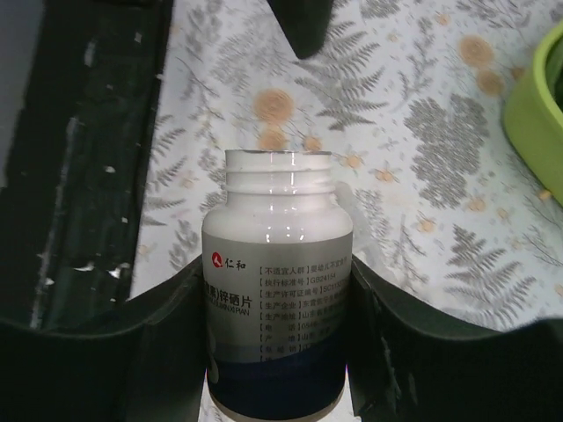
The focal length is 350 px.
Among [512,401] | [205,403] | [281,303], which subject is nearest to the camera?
[512,401]

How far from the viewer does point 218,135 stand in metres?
0.338

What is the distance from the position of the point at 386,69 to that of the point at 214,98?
185mm

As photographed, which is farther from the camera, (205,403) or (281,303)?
(205,403)

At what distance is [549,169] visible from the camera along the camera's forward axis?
0.316 meters

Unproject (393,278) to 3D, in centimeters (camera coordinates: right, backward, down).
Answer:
(10.2, -31.5, 5.8)

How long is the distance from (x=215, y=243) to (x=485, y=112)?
0.371 m

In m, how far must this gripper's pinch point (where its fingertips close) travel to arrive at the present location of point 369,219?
0.198

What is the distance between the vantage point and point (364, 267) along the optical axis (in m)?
0.122

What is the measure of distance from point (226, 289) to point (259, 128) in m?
0.264

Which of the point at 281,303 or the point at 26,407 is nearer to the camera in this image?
the point at 26,407

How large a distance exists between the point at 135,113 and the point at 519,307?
41.0 centimetres

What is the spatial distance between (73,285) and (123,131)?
0.150 metres

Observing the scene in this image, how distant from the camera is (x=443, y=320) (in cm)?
7.7

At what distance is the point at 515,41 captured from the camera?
38.7cm

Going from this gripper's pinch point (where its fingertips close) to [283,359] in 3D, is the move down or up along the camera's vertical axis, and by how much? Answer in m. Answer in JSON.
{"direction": "down", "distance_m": 0.023}

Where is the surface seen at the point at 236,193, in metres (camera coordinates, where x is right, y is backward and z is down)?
(-0.013, -0.102, -0.006)

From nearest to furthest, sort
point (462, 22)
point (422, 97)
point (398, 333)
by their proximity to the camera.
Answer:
point (398, 333)
point (422, 97)
point (462, 22)

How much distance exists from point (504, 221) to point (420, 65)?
0.609 ft

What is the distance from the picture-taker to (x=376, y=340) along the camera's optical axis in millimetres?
89

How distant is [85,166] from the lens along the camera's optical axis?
0.325 metres

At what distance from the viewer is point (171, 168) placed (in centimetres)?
32.7

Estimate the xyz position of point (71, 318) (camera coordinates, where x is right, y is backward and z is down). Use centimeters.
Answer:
(-18.0, -29.4, 8.9)

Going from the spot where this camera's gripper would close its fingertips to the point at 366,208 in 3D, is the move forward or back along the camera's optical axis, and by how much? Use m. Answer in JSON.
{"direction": "forward", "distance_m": 0.181}

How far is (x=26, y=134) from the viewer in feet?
1.073

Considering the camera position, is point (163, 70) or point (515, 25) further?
point (515, 25)

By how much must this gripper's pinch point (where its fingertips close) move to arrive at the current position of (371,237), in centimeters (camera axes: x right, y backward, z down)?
(8.5, -17.4, 0.2)
